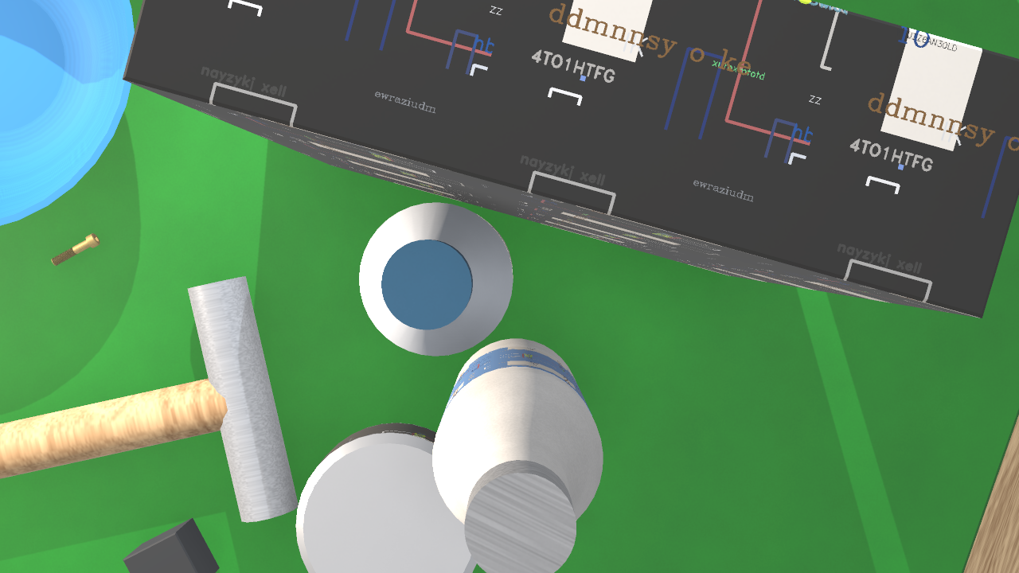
(1) Judge whether the bolt at pixel <77, 249> lies more than 0.94m away from the camera. Return a boolean.
Solution: False
(2) Estimate depth: the can at pixel <380, 508>.
Solution: Approximately 0.492m.
(3) Give me the range from the camera to the bottle at pixel <436, 278>.
Solution: That's 0.366m.
(4) Range to the spot at <971, 184>?
Solution: 0.240m from the camera.
(5) Tell me the distance from the camera to the spot at <911, 208>.
Solution: Roughly 0.240m.
